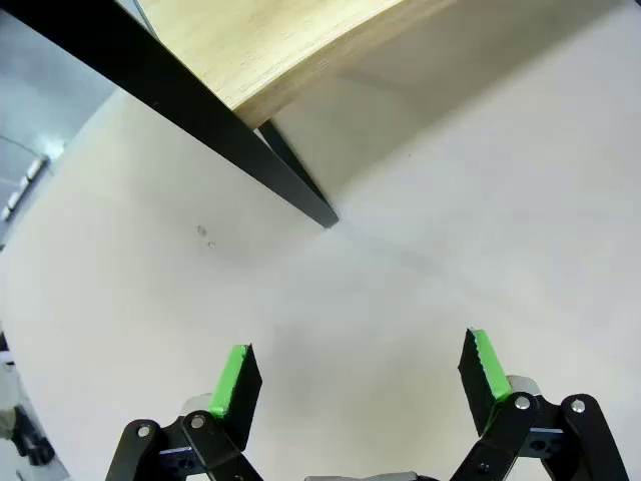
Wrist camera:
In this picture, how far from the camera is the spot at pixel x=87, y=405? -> 0.27 m
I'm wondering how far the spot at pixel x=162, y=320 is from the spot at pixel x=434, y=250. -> 0.21 m
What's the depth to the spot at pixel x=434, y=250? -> 0.23 m
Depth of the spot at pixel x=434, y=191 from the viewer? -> 0.24 m
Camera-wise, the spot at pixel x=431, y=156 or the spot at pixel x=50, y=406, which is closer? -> the spot at pixel x=431, y=156
